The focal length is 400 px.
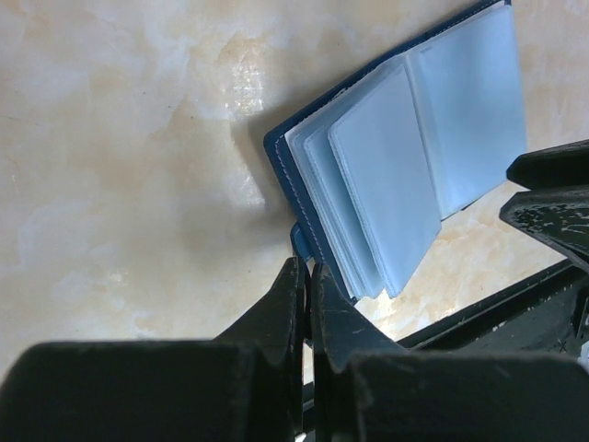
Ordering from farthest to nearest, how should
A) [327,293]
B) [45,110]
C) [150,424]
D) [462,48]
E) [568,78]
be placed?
[568,78], [462,48], [45,110], [327,293], [150,424]

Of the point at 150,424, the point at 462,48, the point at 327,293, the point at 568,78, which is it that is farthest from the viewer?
the point at 568,78

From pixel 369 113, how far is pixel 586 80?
210mm

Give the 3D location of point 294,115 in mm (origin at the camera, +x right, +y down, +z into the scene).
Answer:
(0, -44, 168)

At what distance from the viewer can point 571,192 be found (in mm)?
131

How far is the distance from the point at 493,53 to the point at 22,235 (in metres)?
0.218

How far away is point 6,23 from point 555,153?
0.620ft

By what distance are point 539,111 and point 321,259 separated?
0.613 ft

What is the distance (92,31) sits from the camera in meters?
0.126

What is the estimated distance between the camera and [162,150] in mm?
148

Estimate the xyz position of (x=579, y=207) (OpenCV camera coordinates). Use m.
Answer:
(0.095, -0.004, 0.129)

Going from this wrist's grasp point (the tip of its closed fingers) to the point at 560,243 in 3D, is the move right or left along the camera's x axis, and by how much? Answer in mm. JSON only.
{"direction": "right", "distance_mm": 93}

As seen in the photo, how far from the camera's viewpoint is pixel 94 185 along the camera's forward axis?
141 millimetres

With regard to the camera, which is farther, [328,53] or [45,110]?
[328,53]

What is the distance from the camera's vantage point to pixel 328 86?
0.566 ft

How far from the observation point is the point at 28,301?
0.469ft

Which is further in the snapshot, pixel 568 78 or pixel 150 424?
pixel 568 78

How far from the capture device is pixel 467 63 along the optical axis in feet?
0.620

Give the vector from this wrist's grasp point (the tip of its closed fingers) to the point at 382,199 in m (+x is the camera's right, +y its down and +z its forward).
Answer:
(0.035, -0.029, 0.032)

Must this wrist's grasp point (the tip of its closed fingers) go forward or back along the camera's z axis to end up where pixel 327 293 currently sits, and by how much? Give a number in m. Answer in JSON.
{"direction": "back", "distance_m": 0.042}

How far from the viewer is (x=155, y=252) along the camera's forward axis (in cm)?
16.0

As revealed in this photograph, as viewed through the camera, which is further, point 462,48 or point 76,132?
point 462,48

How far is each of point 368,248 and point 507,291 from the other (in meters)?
0.190

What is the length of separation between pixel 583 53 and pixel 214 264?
0.276m

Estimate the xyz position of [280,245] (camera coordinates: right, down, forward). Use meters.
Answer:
(-0.007, 0.011, 0.188)

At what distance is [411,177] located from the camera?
19.5 cm

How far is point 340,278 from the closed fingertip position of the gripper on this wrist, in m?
0.044
